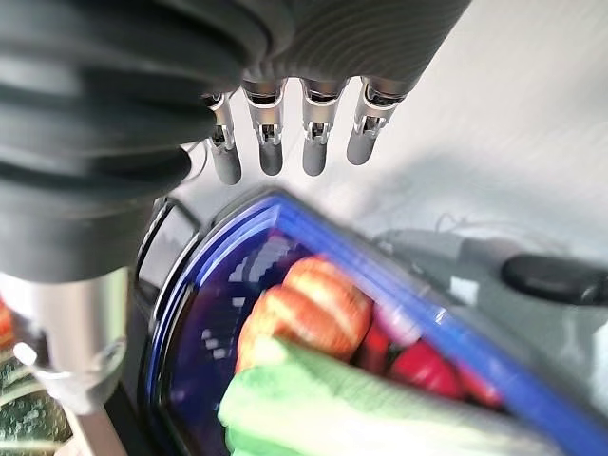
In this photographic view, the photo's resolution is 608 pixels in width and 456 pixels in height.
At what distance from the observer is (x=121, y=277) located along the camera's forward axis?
63 millimetres

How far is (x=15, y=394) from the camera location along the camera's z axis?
0.301 m

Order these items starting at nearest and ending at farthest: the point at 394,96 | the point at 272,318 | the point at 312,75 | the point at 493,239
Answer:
the point at 312,75 → the point at 394,96 → the point at 272,318 → the point at 493,239

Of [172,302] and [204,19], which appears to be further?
[172,302]

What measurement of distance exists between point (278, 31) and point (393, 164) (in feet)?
2.048

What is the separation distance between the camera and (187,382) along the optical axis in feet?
1.279

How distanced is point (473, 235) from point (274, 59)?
0.572 metres

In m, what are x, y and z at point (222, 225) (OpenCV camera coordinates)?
(-0.073, -0.018, 0.333)

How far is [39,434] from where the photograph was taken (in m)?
0.283

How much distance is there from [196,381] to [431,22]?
1.413 ft

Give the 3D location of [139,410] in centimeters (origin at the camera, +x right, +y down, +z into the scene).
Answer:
(-16.8, 19.0, 34.1)

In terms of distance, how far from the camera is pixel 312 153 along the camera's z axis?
0.563ft

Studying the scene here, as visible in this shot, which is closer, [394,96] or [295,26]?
[295,26]

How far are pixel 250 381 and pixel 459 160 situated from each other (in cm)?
53.7

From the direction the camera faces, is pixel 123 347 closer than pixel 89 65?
No

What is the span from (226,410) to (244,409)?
0.74 inches

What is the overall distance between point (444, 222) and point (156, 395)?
1.767 ft

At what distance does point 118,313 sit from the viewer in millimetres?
66

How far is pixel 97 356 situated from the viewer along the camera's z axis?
6.4 centimetres

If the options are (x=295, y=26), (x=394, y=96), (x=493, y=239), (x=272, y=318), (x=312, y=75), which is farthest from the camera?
(x=493, y=239)

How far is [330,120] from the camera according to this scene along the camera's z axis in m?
0.146

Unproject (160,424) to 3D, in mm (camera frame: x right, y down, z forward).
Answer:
(-145, 206, 342)

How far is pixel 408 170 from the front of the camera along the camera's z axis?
614 mm
